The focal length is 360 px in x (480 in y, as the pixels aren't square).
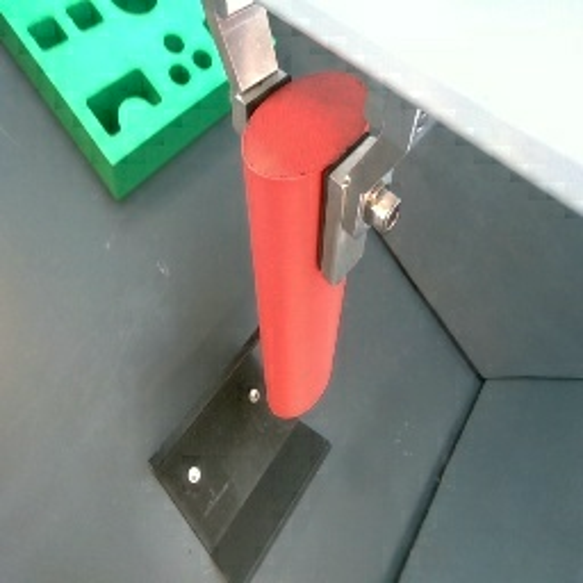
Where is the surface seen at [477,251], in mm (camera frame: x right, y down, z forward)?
(229, -36, 421)

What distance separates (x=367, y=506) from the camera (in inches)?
14.20

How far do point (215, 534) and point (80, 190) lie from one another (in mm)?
279

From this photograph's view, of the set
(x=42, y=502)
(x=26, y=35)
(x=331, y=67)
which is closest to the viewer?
(x=42, y=502)

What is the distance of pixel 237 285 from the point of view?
38.0 cm

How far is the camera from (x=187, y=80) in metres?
0.38

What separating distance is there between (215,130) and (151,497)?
30.3 centimetres

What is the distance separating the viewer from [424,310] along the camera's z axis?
45.2cm

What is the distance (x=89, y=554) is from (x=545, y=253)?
50.4 centimetres

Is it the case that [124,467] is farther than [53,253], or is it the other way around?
[53,253]

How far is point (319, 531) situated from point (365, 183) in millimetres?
305

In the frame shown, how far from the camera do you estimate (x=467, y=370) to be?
449 mm

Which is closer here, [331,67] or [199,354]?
[199,354]

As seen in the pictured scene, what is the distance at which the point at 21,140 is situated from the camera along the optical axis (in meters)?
0.35

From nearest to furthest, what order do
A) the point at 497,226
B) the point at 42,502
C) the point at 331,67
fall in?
the point at 42,502
the point at 497,226
the point at 331,67

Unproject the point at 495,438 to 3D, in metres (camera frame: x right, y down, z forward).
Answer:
(0.236, 0.124, 0.395)

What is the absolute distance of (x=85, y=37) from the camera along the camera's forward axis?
0.34 meters

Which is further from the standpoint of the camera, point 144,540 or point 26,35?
point 26,35

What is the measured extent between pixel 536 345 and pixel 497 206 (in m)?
0.13

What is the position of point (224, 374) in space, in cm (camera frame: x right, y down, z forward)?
(-5.2, 5.3, 30.3)

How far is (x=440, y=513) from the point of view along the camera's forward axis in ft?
1.20

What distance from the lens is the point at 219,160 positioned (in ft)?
1.36

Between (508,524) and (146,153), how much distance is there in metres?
0.45
